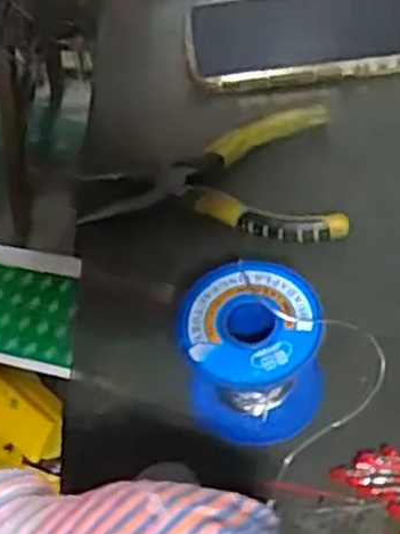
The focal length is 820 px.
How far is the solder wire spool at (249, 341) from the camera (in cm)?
37.2
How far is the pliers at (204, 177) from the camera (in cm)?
46.4
